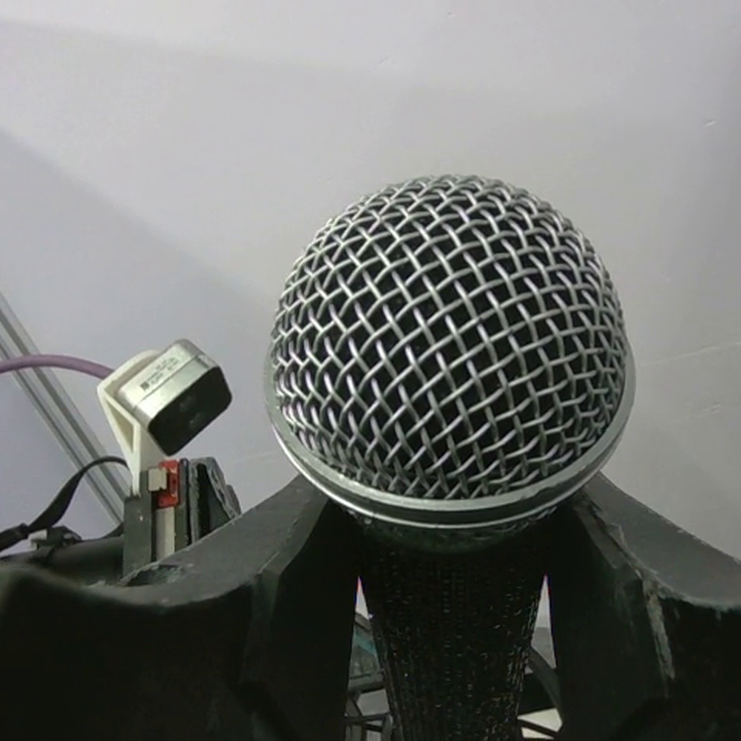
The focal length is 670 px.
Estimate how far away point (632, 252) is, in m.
0.498
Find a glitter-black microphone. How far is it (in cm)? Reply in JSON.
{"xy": [448, 369], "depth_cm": 7.4}
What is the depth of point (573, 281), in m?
0.081
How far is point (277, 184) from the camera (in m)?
0.595
